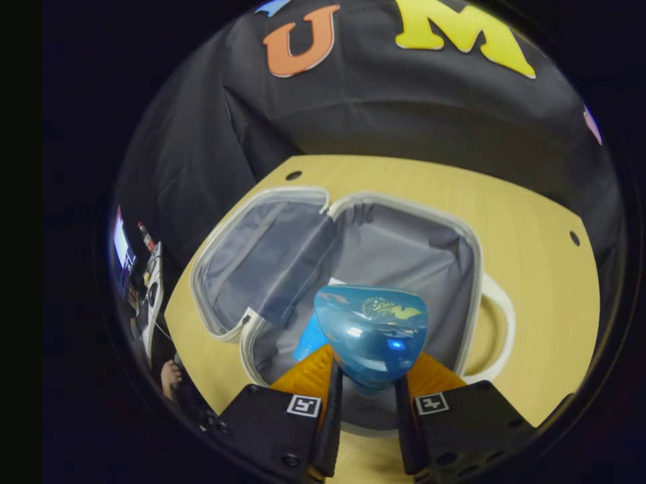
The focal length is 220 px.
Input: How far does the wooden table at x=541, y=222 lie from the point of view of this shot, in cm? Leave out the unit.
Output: 28.4
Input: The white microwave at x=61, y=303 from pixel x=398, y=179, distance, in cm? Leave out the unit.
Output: can't see any white microwave
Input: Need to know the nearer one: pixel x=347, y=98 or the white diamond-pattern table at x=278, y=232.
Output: not in view
